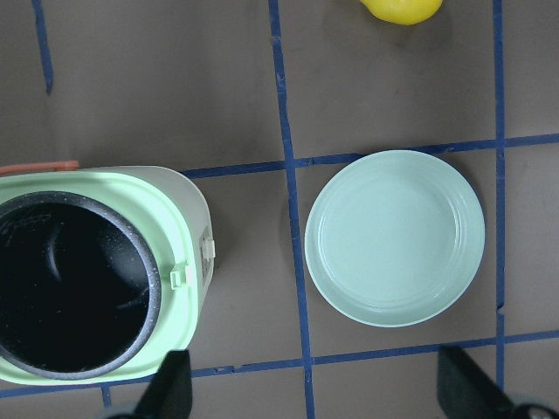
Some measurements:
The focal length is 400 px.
| range to point (92, 241) | 16.0 in. |
| range to point (116, 140) | 17.3 in. |
| range to point (447, 345) | 19.5 in. |
| range to point (521, 222) | 18.6 in. |
| range to point (120, 397) | 19.3 in. |
| range to point (1, 308) | 12.1 in. |
| point (92, 241) / point (183, 253) distance | 6.3 in. |
| point (183, 253) observed depth | 11.7 in. |
